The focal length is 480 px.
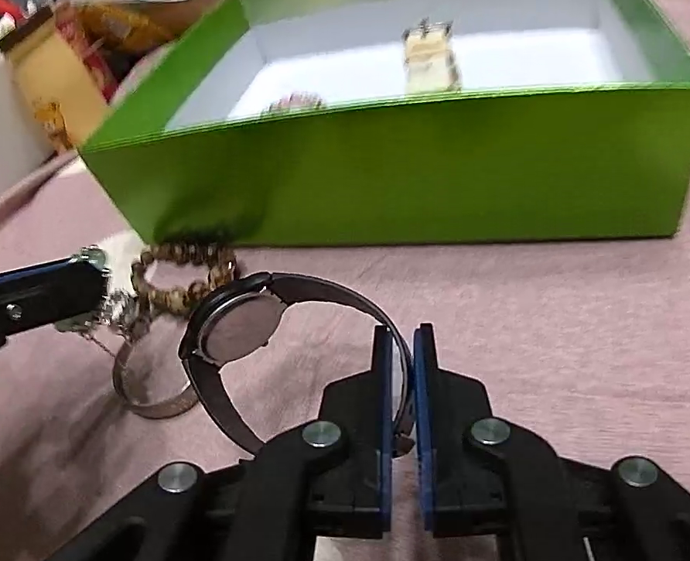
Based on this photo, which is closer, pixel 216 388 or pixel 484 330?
pixel 216 388

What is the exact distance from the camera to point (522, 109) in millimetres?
135

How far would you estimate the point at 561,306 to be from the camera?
165mm

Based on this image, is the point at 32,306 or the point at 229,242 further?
the point at 229,242

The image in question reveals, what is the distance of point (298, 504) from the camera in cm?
7.0

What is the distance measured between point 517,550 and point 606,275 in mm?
140

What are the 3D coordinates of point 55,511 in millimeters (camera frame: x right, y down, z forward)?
(-136, 110, 172)

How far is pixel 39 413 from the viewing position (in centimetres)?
21.0

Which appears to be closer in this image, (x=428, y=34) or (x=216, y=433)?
(x=216, y=433)

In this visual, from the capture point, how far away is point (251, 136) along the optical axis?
0.565ft

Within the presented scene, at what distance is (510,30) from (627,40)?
11.0 cm

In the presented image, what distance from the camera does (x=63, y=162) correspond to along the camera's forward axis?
375 millimetres

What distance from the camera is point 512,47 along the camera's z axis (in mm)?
280

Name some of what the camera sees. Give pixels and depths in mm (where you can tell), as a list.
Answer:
- black watch (239,327): 142 mm
- silver bangle (146,393)

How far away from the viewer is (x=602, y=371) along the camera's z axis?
14.5 centimetres

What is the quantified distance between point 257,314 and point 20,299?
0.083m

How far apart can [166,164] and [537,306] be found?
166mm

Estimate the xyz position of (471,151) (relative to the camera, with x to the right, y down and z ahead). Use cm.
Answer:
(4.3, -4.4, 15.4)
